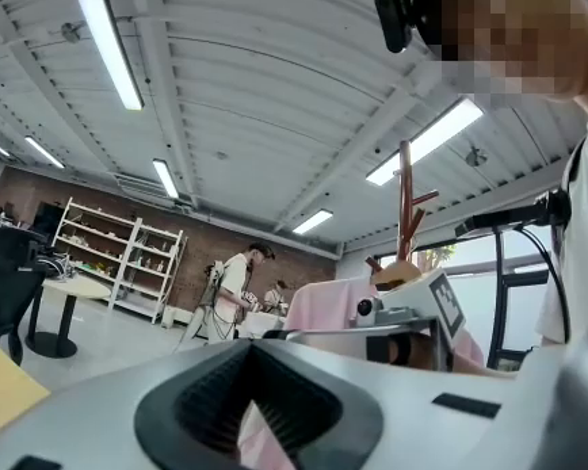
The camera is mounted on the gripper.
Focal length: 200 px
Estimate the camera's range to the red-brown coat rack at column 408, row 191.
0.53 m or so.
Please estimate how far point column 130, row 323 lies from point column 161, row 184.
They're about 2.89 m apart.
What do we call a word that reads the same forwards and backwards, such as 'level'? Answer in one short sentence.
A word that reads the same both ways is called a palindrome.
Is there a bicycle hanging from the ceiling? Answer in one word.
No
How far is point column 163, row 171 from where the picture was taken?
It's 2.60 m away.
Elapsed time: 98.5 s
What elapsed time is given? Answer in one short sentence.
The elapsed time given is 98.5 s.
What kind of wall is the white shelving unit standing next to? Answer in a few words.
A brown brick wall
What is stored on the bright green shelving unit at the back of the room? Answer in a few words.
The shelving unit is white, not green
